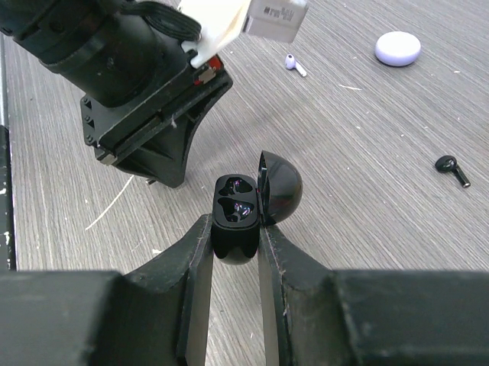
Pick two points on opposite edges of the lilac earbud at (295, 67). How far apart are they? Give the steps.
Real size ≈ 3.0 cm
Edge pixels: (286, 57), (302, 76)
Size in the image = sqrt((302 - 286)^2 + (76 - 57)^2) = 25 px
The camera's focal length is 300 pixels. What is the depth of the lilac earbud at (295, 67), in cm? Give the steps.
Distance = focal length * real size / size in the image = 300 * 3.0 / 25 = 36.0 cm
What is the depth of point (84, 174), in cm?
30.2
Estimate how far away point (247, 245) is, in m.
0.124
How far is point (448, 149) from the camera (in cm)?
28.2
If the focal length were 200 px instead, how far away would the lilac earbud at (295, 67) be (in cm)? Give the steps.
Distance = focal length * real size / size in the image = 200 * 3.0 / 25 = 24.0 cm
